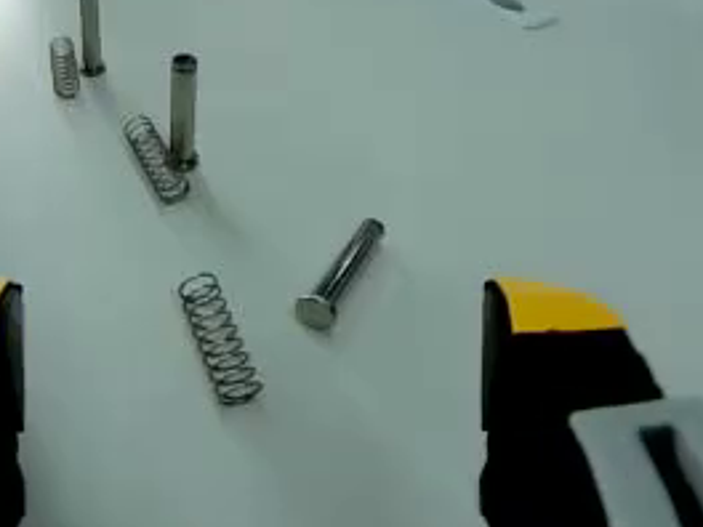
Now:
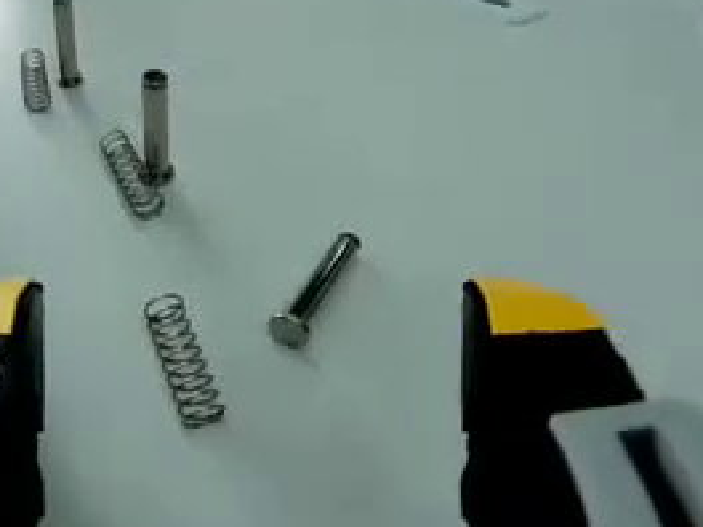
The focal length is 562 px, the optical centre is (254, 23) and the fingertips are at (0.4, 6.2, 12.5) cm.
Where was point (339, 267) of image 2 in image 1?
[363, 253]
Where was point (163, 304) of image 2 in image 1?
[198, 284]
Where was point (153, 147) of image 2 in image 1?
[178, 133]
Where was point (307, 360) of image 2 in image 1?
[332, 345]
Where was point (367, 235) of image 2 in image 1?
[388, 223]
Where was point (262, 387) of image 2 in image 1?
[291, 369]
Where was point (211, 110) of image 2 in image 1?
[230, 106]
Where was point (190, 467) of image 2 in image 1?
[222, 448]
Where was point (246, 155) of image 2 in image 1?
[268, 145]
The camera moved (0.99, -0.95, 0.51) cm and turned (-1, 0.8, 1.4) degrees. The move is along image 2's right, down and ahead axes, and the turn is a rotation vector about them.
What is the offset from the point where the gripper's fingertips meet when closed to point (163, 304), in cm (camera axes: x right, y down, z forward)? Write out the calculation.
Same point in image 1: (198, 284)
Lens distortion: too large to triangulate
Estimated depth ≈ 19.7 cm
Right of the camera ≈ -3.5 cm
Down from the camera ≈ 10.9 cm
From the fingertips = (right, down, depth) - fingertips = (-3.5, 10.9, 19.7) - (0.4, 6.2, 12.5) = (-3.9, 4.7, 7.2) cm
Would the fingertips close on that exact spot? no
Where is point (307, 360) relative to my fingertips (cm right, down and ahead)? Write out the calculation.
Same point in image 1: (332, 345)
Lens distortion: too large to triangulate
Estimated depth ≈ 17.9 cm
Right of the camera ≈ 1.9 cm
Down from the camera ≈ 12.4 cm
From the fingertips = (right, down, depth) - fingertips = (1.9, 12.4, 17.9) - (0.4, 6.2, 12.5) = (1.5, 6.2, 5.4) cm
Would the fingertips close on that exact spot? no
